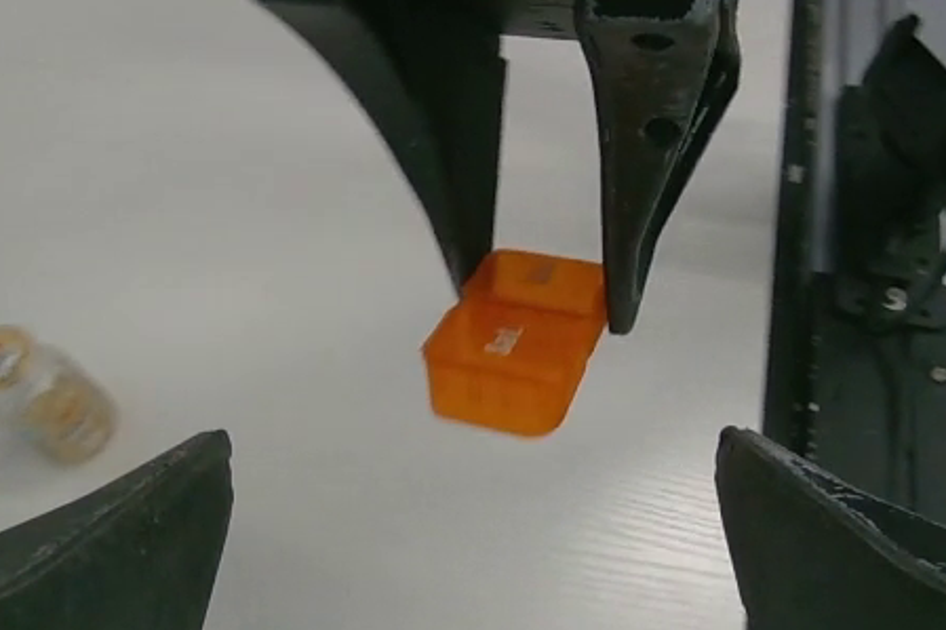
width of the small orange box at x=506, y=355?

1.7 inches

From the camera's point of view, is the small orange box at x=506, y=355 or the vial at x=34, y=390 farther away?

the vial

